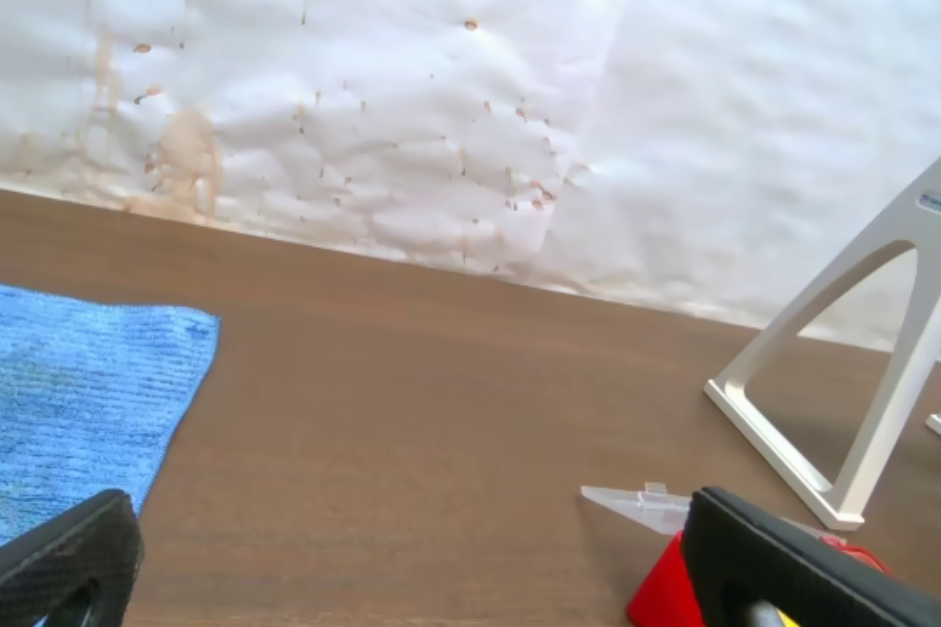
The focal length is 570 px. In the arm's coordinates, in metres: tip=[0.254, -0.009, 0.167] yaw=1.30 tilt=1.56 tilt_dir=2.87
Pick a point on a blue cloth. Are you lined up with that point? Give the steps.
Blue cloth: at (23, 389)
Going straight down, the gripper lands: below the picture
Error right in the picture: about -0.195 m
Error up in the picture: about 0.188 m
Picture right, in the arm's axes = (cos(yaw), sin(yaw)) = (cos(1.30), sin(1.30)) = (0.267, 0.964)
Picture up, in the arm's axes = (-sin(yaw), cos(yaw)) = (-0.964, 0.267)
Move = error right * picture right + error up * picture up = -0.195 * (0.267, 0.964) + 0.188 * (-0.964, 0.267) = (-0.233, -0.138) m
Goal = tip + move = (0.254, -0.009) + (-0.233, -0.138) = (0.021, -0.147) m
Distance to move = sqrt((-0.233)^2 + (-0.138)^2) = 0.271 m
Lined up (within 0.02 m)? 0.271 >= 0.02, so no
